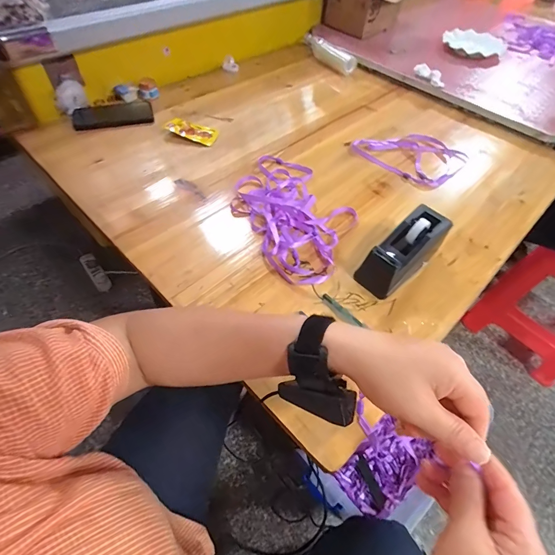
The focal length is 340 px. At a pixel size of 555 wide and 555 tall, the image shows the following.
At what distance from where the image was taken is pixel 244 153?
0.708 metres

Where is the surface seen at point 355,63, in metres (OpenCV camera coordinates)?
(0.215, -0.590, 0.943)

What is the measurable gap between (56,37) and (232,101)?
1.228ft

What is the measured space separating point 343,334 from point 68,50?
2.854 feet

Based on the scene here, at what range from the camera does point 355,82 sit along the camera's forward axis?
91.2 cm

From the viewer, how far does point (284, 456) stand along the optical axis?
1.001m

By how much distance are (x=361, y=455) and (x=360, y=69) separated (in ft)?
3.359

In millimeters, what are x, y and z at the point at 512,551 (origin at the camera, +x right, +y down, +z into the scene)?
(161, 188, 234)

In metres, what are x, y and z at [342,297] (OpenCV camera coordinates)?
(0.094, 0.029, 0.493)

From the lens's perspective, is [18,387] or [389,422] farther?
[389,422]

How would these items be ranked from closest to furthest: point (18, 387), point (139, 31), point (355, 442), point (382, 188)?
point (18, 387) → point (355, 442) → point (382, 188) → point (139, 31)

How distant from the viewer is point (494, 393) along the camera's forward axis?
1182 mm

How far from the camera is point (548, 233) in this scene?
3.299 feet

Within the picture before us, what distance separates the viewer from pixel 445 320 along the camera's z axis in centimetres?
48.1

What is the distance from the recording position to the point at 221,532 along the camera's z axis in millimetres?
929

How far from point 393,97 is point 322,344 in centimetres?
83.5

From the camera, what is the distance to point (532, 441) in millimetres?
1090

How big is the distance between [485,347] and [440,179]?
2.886 feet

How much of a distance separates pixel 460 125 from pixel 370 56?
0.349 m

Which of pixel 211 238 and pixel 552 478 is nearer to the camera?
pixel 211 238

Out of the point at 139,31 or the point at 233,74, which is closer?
the point at 139,31

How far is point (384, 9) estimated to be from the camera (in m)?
1.042

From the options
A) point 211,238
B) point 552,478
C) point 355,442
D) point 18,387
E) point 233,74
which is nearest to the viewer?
point 18,387
